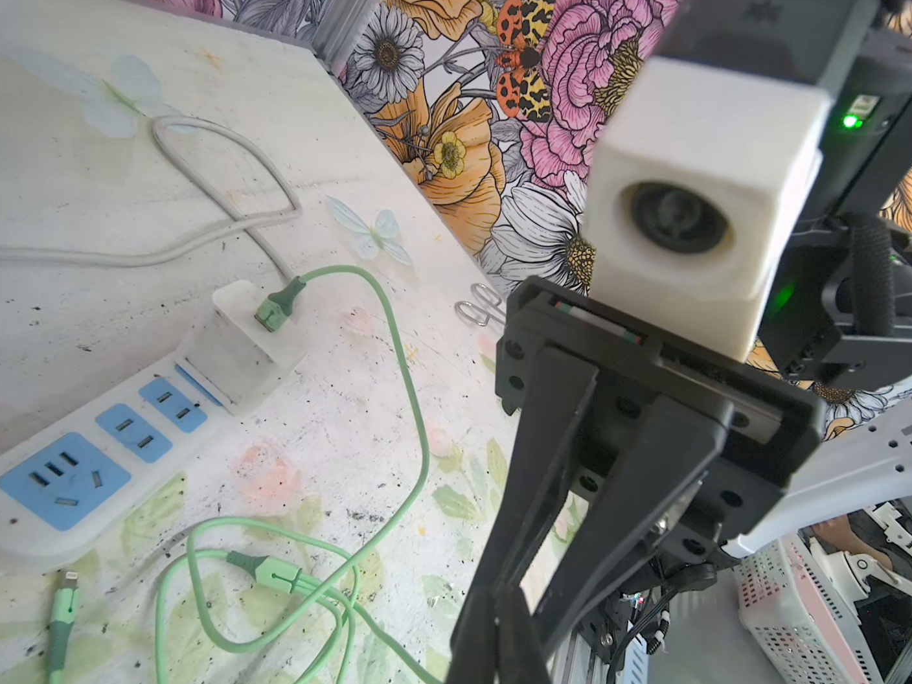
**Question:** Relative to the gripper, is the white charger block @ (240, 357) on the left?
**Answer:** Yes

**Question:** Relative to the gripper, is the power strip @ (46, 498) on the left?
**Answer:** Yes

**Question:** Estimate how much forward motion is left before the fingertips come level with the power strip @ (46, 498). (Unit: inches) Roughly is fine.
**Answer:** About 3 in.

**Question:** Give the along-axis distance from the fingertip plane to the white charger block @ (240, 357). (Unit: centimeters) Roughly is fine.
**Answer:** 16 cm or so.

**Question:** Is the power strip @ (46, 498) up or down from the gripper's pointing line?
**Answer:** You'd move down.

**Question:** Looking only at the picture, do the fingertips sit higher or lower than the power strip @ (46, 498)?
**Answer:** In the picture, the fingertips appear lower than the power strip @ (46, 498).

